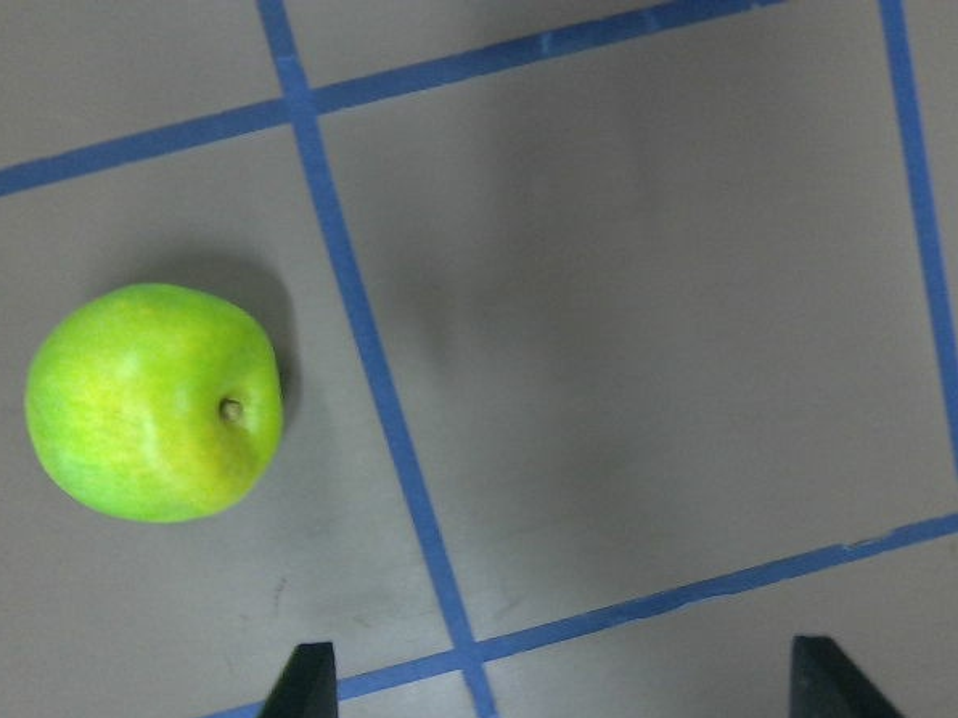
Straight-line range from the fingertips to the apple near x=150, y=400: 15 cm.
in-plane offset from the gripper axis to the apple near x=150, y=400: Left 12 cm; up 4 cm.
